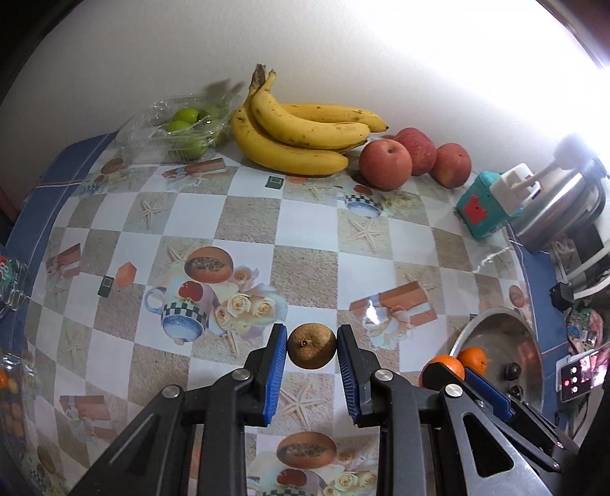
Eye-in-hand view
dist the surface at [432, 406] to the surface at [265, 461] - 173mm
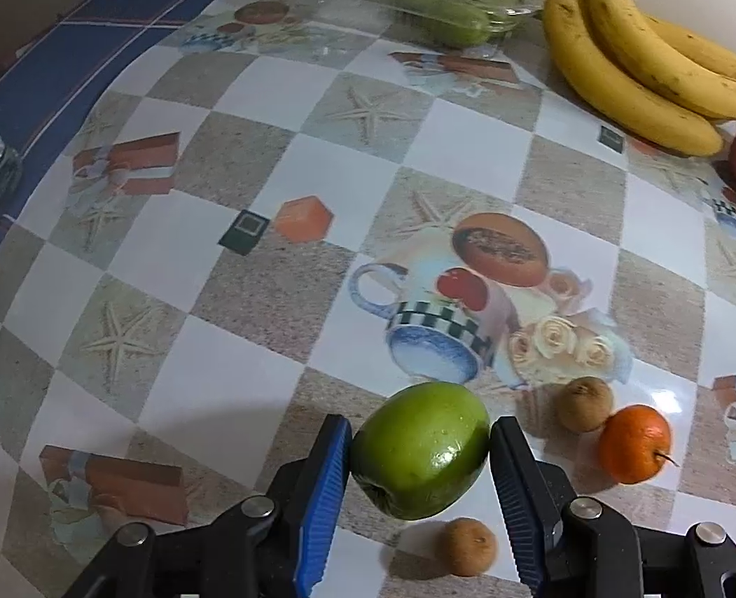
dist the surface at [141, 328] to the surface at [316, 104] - 170mm
